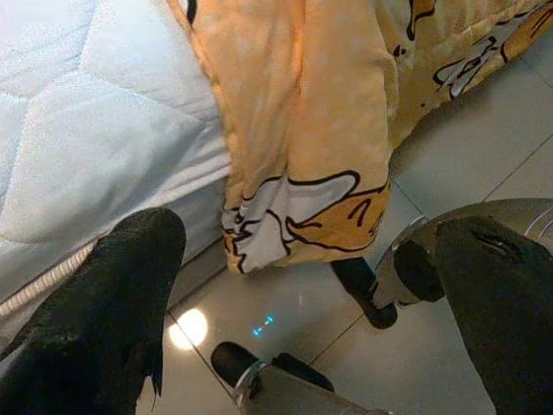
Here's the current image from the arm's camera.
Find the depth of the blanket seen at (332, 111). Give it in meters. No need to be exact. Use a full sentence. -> In camera coordinates, the blanket seen at (332, 111) has a depth of 0.30 m.
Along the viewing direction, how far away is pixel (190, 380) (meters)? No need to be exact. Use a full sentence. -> In camera coordinates, pixel (190, 380) has a depth of 0.73 m.
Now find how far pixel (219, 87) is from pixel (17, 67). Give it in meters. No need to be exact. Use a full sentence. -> The 3D distance between pixel (17, 67) and pixel (219, 87) comes to 0.12 m.
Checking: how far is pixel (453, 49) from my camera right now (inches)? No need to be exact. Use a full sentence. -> Pixel (453, 49) appears at a camera distance of 17 in.
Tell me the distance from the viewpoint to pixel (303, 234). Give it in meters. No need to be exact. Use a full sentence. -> Pixel (303, 234) appears at a camera distance of 0.44 m.
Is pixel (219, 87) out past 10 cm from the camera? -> Yes
